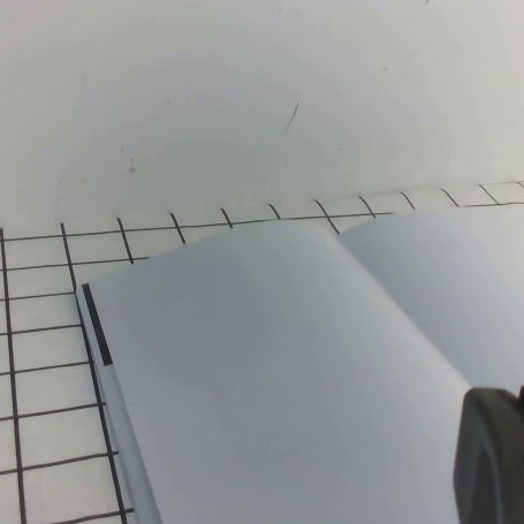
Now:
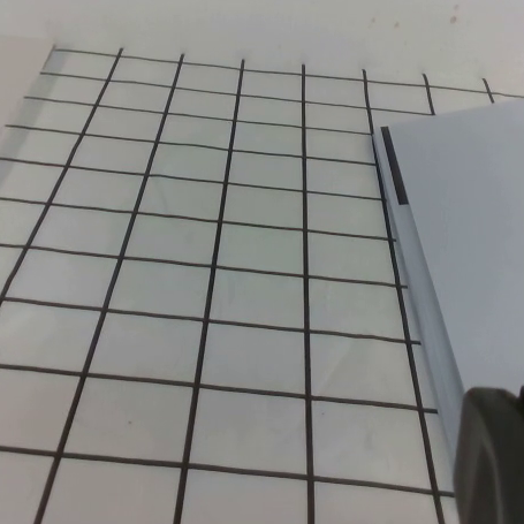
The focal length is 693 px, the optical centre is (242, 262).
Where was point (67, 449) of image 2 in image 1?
out of view
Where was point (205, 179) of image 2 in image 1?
out of view
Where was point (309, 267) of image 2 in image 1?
[22, 458]
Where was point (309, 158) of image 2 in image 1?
[14, 333]
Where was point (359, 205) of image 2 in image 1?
[68, 374]
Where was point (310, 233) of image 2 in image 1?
[21, 418]
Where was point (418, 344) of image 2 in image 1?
[132, 512]
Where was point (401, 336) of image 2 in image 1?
[115, 508]
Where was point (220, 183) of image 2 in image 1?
out of view
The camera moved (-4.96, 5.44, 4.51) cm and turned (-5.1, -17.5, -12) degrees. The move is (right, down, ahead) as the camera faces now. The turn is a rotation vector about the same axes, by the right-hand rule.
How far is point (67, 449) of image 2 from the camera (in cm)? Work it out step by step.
Same point in image 1: out of view, so can't triangulate
Depth ≈ 27.3 cm
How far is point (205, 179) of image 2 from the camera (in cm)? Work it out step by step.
Same point in image 1: out of view, so can't triangulate
Depth ≈ 41.7 cm
